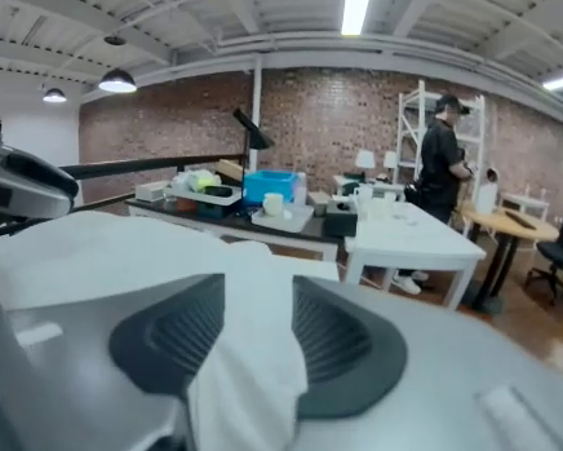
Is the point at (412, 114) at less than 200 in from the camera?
yes

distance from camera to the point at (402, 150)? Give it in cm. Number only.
246.2

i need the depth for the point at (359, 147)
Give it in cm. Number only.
258.1

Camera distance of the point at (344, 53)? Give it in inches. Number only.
82.5

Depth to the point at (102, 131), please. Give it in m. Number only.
3.313

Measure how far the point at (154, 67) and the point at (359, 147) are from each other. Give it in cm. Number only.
425.3

